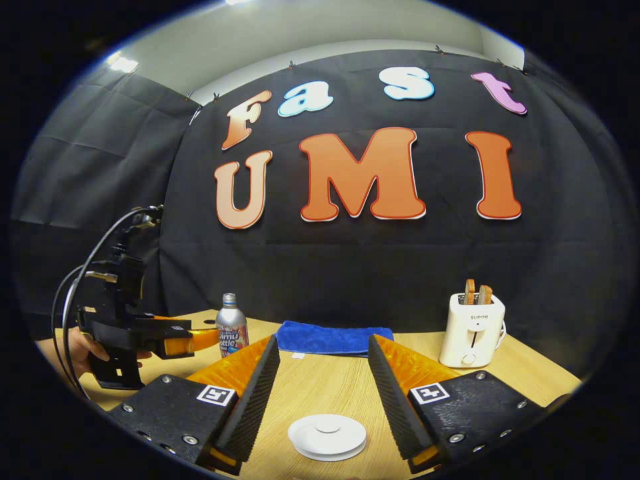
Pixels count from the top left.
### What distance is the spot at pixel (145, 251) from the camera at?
around 761 millimetres

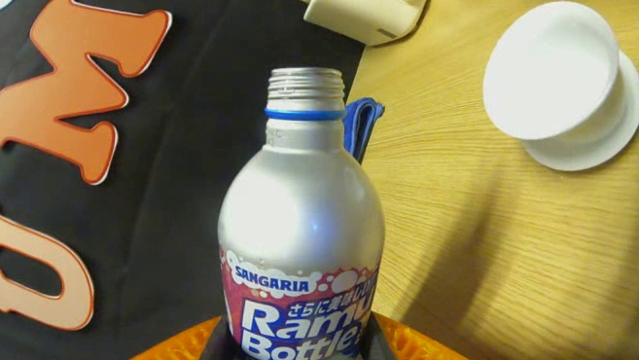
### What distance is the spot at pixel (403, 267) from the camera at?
around 245 millimetres

